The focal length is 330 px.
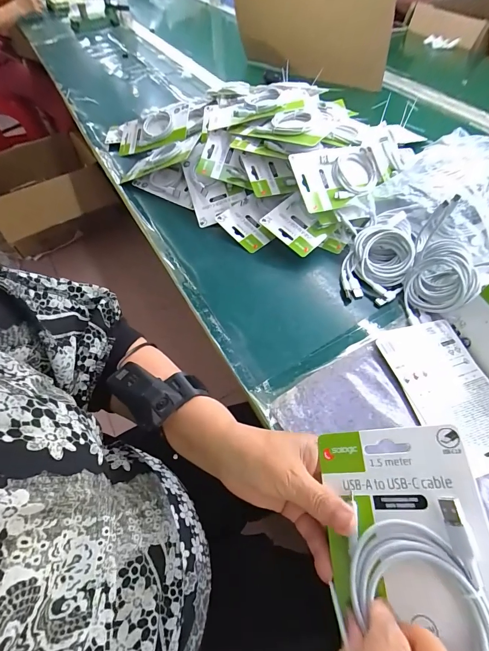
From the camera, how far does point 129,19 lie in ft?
4.917

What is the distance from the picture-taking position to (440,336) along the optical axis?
0.437 meters

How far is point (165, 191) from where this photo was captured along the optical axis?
0.675m

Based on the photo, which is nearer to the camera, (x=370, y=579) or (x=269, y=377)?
(x=370, y=579)

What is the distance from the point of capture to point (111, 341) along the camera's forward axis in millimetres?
334

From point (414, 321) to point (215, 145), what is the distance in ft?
1.518

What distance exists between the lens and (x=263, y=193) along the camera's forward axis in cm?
57.1

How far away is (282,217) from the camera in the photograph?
0.558 meters

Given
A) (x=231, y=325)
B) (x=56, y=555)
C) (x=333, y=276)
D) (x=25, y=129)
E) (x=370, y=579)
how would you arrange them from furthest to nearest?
1. (x=25, y=129)
2. (x=333, y=276)
3. (x=231, y=325)
4. (x=370, y=579)
5. (x=56, y=555)

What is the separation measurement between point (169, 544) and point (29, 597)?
0.158 metres

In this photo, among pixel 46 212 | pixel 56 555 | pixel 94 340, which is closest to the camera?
pixel 56 555

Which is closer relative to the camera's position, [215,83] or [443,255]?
[443,255]

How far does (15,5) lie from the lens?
1.662 m

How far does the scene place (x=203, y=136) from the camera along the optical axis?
0.683 metres

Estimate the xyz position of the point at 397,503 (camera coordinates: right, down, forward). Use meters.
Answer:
(0.106, 0.124, 0.230)

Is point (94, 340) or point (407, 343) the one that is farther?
point (407, 343)

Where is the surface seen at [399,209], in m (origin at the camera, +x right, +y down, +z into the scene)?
(0.254, -0.191, 0.547)

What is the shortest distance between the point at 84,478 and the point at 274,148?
0.560 m

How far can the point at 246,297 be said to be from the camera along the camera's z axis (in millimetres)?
509

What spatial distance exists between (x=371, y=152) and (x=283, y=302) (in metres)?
0.318

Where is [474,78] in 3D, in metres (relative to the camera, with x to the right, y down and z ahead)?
(0.797, -0.856, 1.151)

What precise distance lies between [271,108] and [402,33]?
115.5cm

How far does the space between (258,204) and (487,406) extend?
449 millimetres
